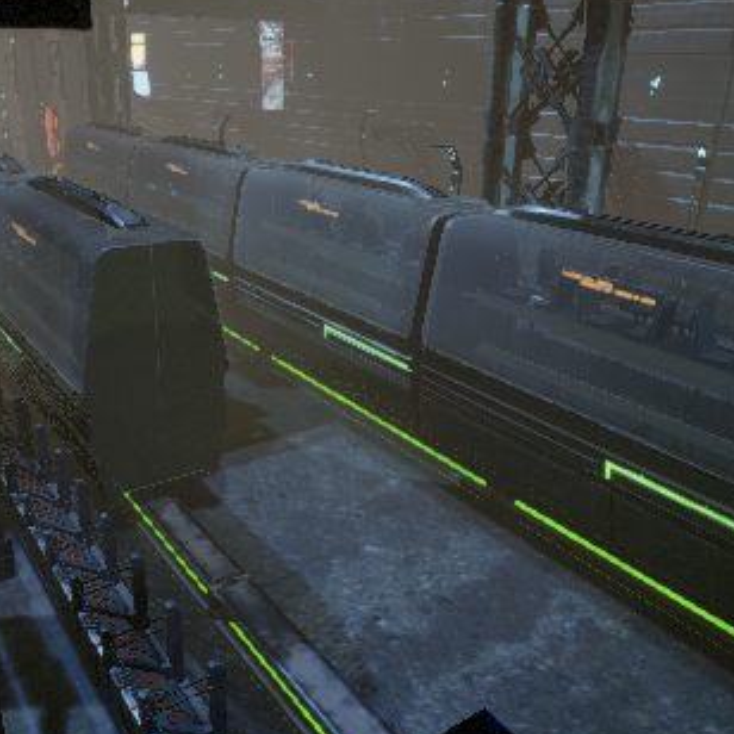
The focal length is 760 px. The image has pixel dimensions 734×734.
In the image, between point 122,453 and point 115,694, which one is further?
point 122,453

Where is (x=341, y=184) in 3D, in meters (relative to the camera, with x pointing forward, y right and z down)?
(46.83, -1.69, -11.29)

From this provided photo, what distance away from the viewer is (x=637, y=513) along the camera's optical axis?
41.6 feet

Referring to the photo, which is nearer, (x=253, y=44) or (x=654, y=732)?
(x=654, y=732)

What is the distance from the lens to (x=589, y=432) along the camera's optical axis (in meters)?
13.1

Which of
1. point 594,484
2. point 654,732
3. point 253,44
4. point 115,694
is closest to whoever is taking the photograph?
point 115,694

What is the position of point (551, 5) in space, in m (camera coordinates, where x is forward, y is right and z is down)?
(32.32, 7.69, -15.26)

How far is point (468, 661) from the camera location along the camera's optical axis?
12212 millimetres

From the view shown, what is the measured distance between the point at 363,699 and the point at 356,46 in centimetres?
3954

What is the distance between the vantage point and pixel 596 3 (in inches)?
621

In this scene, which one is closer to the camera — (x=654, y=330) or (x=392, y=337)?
(x=654, y=330)

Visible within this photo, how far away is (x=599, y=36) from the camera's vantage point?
16.1 metres

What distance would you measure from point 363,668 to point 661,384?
7.62 m

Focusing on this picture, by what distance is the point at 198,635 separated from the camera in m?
12.2

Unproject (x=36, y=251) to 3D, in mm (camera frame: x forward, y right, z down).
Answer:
(16241, -7268, -2536)

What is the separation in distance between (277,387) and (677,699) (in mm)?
13238

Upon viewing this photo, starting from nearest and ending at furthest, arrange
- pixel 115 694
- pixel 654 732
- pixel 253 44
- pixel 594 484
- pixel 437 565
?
pixel 115 694 → pixel 654 732 → pixel 594 484 → pixel 437 565 → pixel 253 44

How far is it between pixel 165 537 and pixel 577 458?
24.4ft

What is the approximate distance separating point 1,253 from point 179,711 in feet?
45.4

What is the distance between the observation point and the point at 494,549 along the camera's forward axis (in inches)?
592

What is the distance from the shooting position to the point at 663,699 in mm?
11721

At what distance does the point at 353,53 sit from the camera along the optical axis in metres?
43.1

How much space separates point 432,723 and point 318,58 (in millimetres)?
42772
